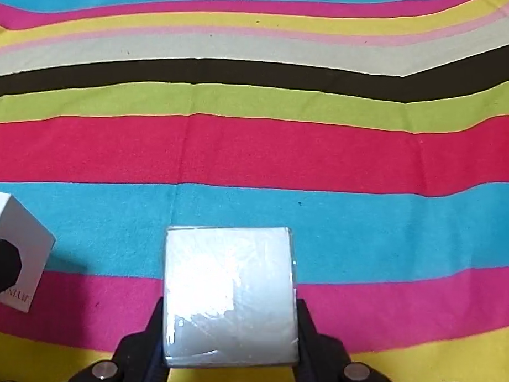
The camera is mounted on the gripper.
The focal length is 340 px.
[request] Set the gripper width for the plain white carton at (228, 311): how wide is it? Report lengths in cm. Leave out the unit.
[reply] 3.8
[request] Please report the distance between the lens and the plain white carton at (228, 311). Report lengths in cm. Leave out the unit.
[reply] 9.4
